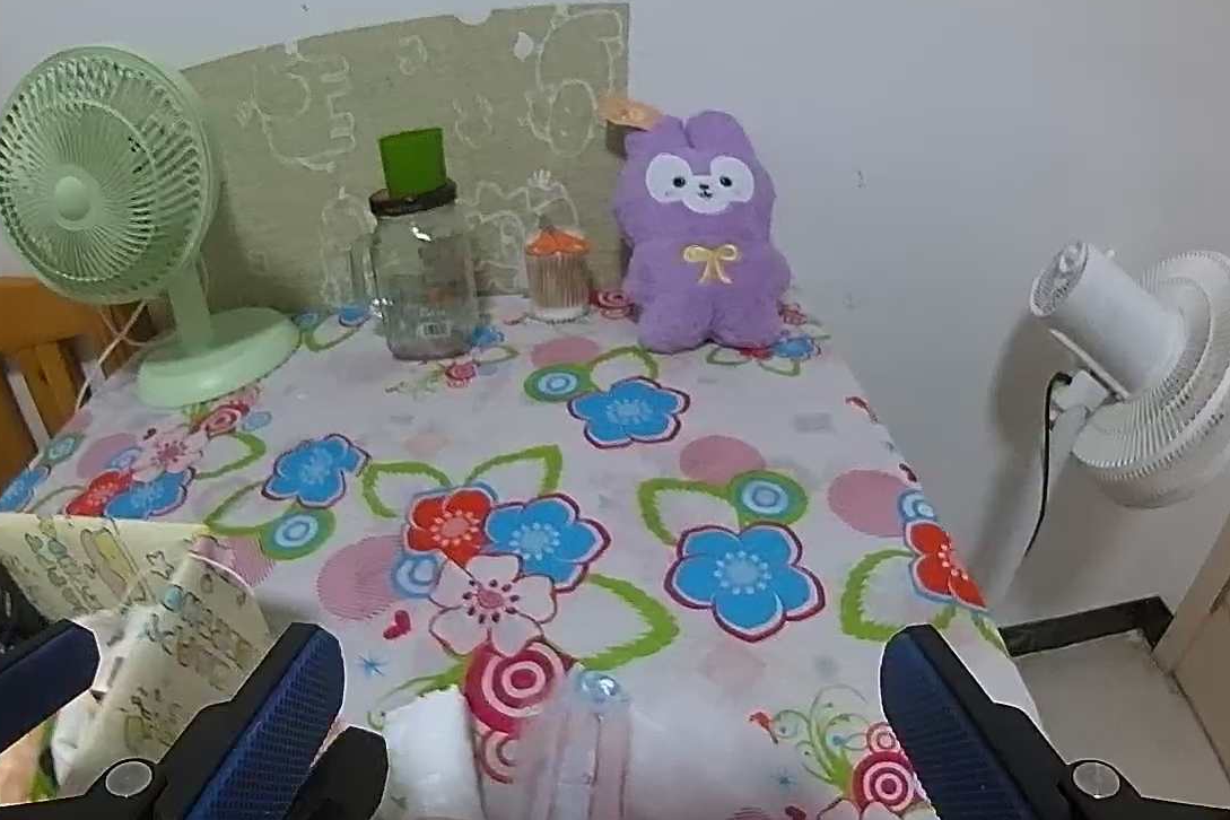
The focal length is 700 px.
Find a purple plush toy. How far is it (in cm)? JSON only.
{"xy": [695, 192], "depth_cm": 54.4}
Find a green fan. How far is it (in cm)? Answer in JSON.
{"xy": [105, 182], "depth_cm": 38.1}
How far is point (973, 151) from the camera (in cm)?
61.4
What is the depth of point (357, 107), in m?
0.580
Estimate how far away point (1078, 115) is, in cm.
58.1
